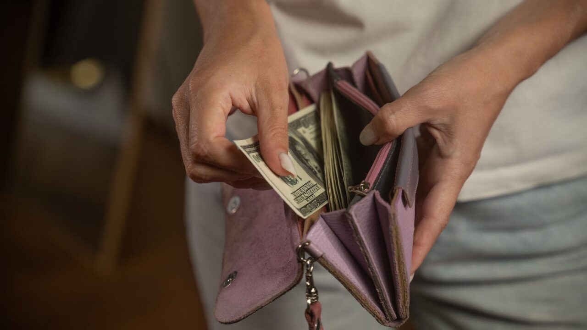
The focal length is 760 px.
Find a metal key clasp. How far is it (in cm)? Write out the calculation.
Position in the image: (308, 274)
Edge pixels: (303, 242), (309, 307)
Size in pixels = sqrt((309 - 303)^2 + (307 - 242)^2) = 65 px
Physical size: about 4.4 cm
Depth = focal length * physical size / size in pixels = 760 * 4.4 / 65 = 51.4 cm
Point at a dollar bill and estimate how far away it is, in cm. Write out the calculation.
Position in the image: (302, 160)
Edge pixels: (290, 115), (304, 218)
Size in pixels = sqrt((304 - 290)^2 + (218 - 115)^2) = 104 px
Physical size: about 7.5 cm
Depth = focal length * physical size / size in pixels = 760 * 7.5 / 104 = 54.8 cm
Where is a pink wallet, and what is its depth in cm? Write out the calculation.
Position in the image: (336, 233)
Edge pixels: (233, 322), (397, 92)
Size in pixels = sqrt((397 - 233)^2 + (322 - 92)^2) = 282 px
Physical size: about 19.3 cm
Depth = focal length * physical size / size in pixels = 760 * 19.3 / 282 = 52.0 cm
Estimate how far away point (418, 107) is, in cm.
54.2
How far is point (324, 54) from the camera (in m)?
0.668
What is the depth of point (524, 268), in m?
0.688
